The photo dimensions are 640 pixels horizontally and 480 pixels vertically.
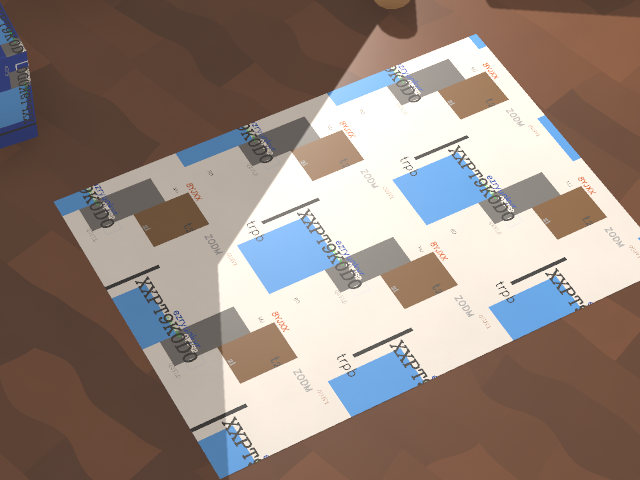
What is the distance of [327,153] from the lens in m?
1.024

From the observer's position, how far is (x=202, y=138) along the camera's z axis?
1.028m

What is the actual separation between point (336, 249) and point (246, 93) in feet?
0.433

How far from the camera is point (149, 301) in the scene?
953mm

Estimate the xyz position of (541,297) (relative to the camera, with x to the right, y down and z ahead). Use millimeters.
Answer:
(127, 33, 966)

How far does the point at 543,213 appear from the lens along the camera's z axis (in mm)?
1004

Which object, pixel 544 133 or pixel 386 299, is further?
pixel 544 133

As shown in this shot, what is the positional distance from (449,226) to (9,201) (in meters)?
0.259

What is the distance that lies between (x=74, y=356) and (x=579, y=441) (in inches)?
10.98

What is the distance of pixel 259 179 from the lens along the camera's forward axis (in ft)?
3.313

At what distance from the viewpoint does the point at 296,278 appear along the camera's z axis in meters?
0.967

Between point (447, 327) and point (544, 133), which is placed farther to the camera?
point (544, 133)

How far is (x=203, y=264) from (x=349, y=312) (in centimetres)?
8.9

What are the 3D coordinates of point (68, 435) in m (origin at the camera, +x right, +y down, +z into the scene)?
(-0.134, 0.104, 0.898)

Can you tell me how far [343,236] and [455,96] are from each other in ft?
0.437

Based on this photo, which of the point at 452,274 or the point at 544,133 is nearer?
the point at 452,274

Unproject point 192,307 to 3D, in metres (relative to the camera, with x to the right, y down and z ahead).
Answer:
(-0.072, 0.038, 0.952)

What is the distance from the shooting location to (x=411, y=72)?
42.05 inches

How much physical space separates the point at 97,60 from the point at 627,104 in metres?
0.334

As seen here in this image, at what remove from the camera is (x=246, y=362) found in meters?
0.931

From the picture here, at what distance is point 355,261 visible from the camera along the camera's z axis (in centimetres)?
97.6
